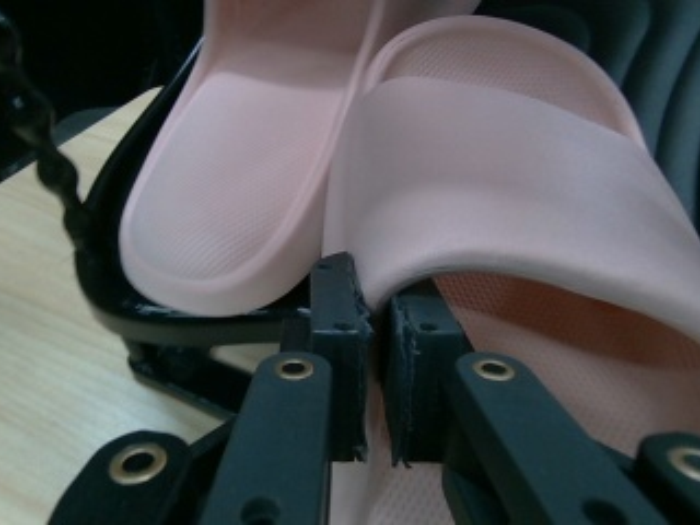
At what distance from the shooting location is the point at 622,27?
232mm

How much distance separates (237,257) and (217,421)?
137mm

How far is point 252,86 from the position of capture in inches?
8.62

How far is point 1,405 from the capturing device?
0.277 metres

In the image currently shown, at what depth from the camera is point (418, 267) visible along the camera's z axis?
95 mm

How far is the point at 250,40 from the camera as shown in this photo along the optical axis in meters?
0.225

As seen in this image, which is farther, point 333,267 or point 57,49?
point 57,49

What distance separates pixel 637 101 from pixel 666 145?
2.5 cm

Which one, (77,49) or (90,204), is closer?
(90,204)

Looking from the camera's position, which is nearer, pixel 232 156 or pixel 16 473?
pixel 232 156

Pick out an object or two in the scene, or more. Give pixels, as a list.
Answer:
- pink slipper (539, 219)

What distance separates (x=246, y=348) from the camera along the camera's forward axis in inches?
11.95

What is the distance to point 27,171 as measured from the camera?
45.8cm

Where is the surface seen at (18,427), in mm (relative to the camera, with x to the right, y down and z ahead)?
(-195, 97, 267)

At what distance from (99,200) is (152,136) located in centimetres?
4.4

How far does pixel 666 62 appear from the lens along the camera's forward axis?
0.223m

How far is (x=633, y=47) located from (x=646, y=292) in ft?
0.619

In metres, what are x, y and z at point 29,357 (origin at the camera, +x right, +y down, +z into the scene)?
(-0.213, 0.063, 0.303)
